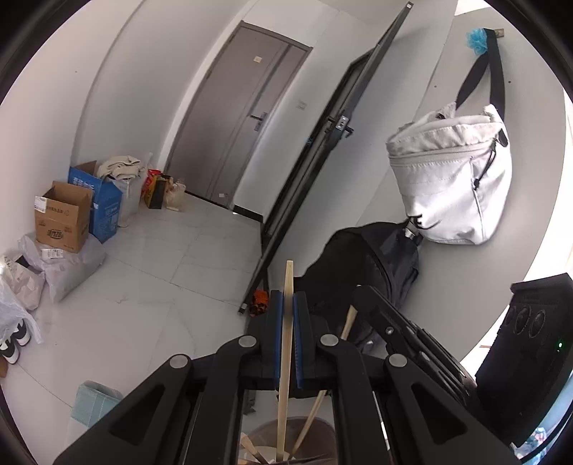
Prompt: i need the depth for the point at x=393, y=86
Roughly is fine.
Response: The point at x=393, y=86 is at a depth of 0.70 m.

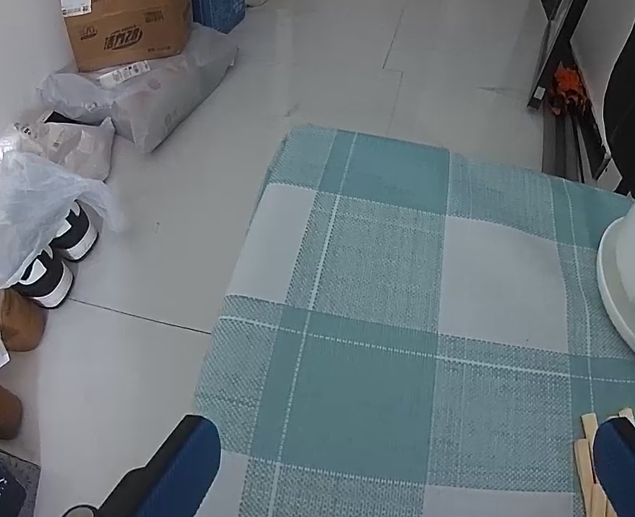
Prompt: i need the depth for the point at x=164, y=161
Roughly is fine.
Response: The point at x=164, y=161 is at a depth of 0.88 m.

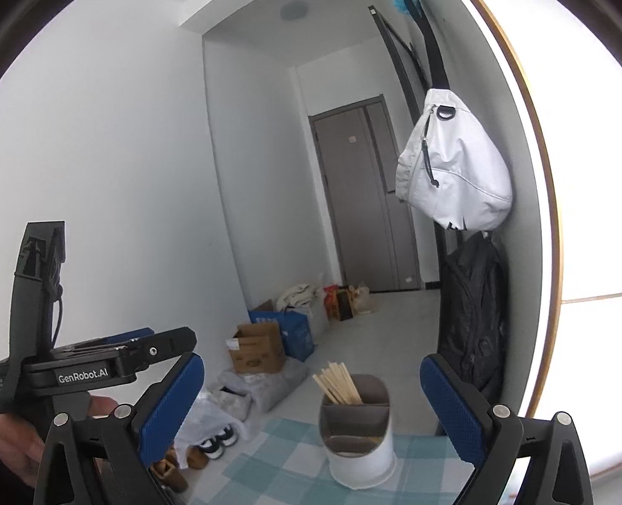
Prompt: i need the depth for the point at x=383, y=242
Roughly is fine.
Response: The point at x=383, y=242 is at a depth of 2.58 m.

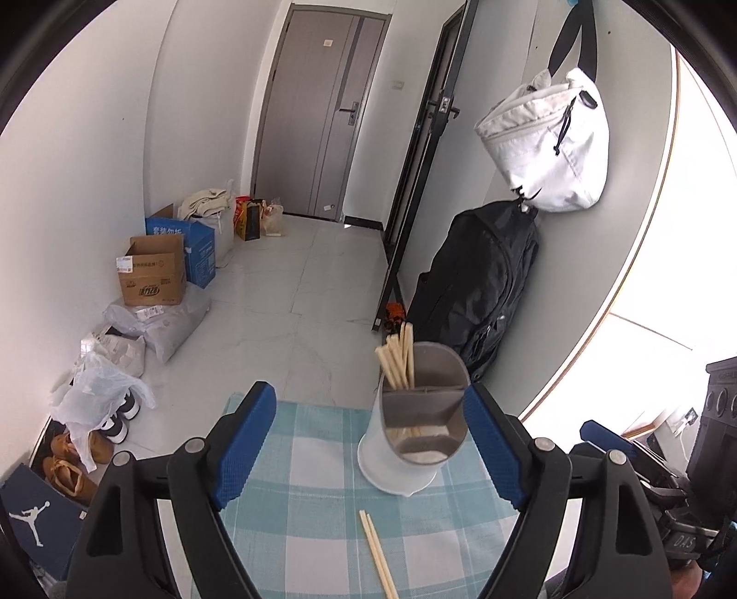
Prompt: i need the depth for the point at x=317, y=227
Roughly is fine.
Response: The point at x=317, y=227 is at a depth of 2.24 m.

